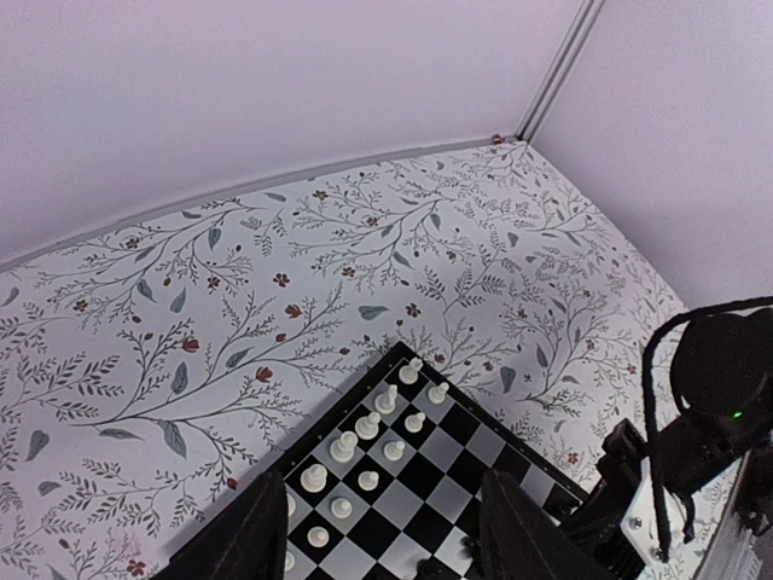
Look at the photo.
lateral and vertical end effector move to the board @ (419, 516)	2.8 cm to the right, 20.6 cm down
